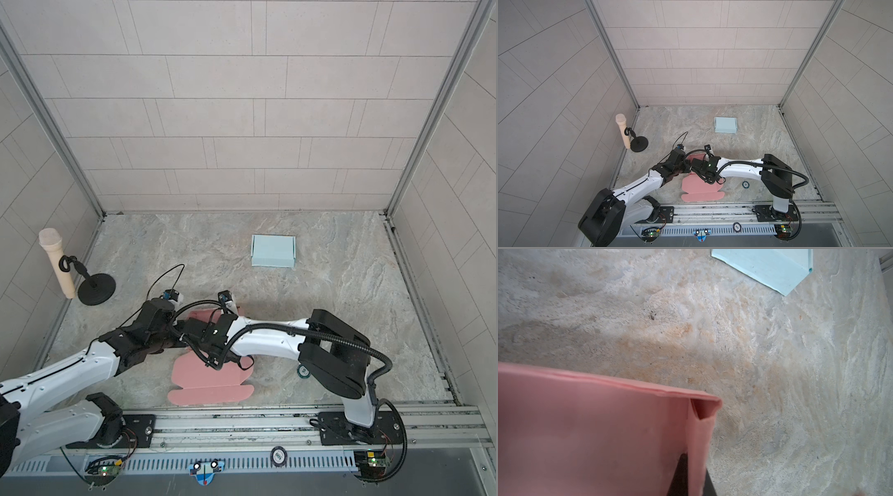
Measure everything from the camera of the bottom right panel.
| fingertip move to the blue box seen at (765, 268) | 4.8 inches to the right / 5.4 inches up / 7.9 inches forward |
